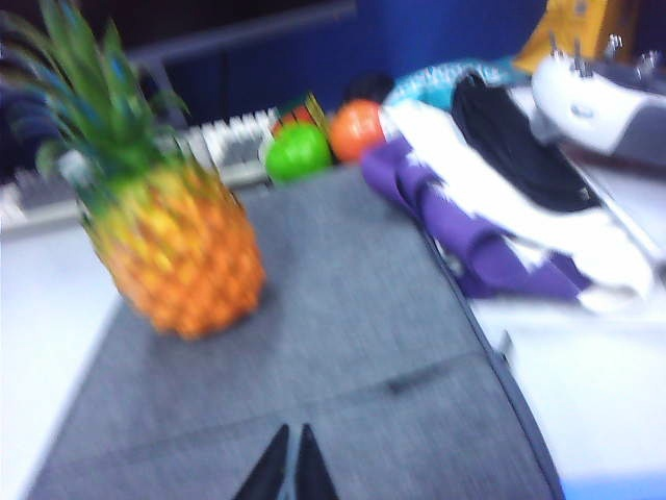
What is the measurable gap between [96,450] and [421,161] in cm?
31.6

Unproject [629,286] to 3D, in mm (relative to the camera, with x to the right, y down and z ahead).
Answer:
(180, 24, 296)

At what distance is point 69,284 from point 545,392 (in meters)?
0.469

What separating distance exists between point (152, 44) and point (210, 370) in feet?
1.393

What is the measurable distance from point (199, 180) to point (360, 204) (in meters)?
0.171

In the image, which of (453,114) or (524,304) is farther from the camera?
(453,114)

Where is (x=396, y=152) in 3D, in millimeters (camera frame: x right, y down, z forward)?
(51, -85, 419)

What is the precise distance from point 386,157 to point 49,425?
0.326 meters

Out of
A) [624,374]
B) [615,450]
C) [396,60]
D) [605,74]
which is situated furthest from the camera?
[396,60]

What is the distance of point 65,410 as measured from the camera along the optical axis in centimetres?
31.9

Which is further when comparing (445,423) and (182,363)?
(182,363)

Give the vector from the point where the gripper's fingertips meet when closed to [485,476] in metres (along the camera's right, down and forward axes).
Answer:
(0.075, 0.066, 0.121)

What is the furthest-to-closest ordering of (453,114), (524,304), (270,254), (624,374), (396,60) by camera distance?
(396,60) > (453,114) > (270,254) > (524,304) > (624,374)

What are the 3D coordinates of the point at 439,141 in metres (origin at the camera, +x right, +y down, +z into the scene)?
(0.094, -0.100, 0.442)

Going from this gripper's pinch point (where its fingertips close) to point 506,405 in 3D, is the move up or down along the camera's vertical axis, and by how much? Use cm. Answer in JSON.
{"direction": "down", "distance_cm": 4.3}

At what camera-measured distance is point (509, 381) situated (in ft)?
0.828

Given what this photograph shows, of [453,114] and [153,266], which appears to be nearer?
[153,266]

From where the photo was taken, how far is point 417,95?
1.950ft

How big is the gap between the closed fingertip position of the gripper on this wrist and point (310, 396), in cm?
19.1

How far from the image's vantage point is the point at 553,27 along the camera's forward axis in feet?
1.758

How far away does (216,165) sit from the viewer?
2.016ft

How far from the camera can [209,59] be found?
67.6 cm

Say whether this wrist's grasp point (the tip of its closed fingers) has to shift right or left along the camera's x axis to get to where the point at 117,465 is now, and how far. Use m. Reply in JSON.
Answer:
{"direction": "left", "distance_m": 0.119}

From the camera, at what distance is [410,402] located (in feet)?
0.848

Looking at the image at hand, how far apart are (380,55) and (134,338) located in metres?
0.511

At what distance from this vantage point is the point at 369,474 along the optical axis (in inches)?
9.11

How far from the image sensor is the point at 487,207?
0.357 meters
